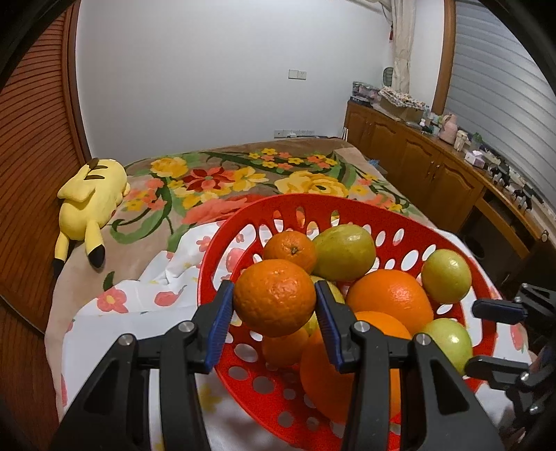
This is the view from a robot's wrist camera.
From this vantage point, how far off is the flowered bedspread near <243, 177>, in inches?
37.0 inches

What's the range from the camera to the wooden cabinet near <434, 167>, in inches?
44.2 inches

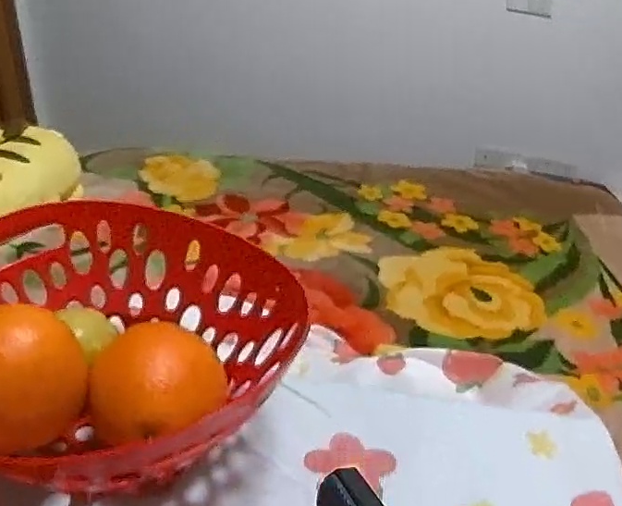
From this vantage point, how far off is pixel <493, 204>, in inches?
51.2 inches

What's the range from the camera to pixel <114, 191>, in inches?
49.2 inches

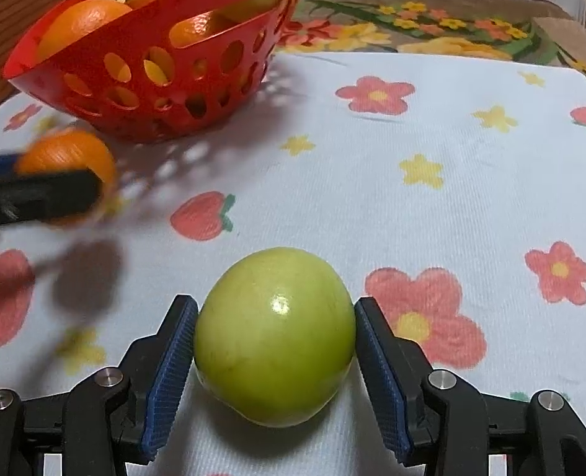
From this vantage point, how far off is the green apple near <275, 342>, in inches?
3.7 inches

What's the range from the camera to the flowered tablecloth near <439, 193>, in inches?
7.1 inches

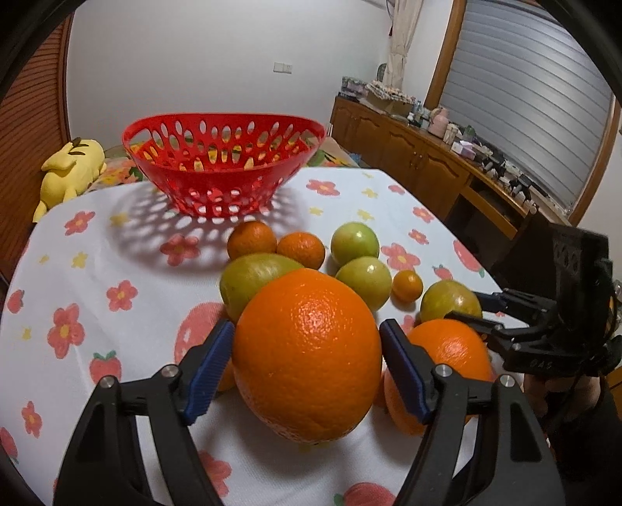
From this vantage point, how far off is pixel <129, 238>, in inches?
8.5 inches

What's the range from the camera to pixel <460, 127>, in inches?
53.3 inches

